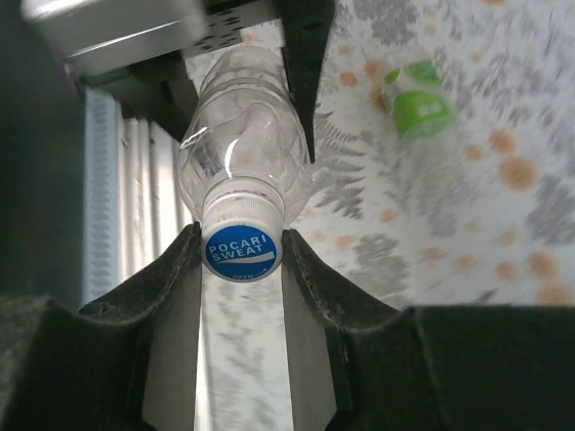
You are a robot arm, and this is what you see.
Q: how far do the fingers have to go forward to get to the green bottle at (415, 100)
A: 27.5 cm
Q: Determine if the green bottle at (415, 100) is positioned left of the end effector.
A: no
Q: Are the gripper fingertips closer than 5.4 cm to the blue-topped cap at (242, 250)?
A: yes
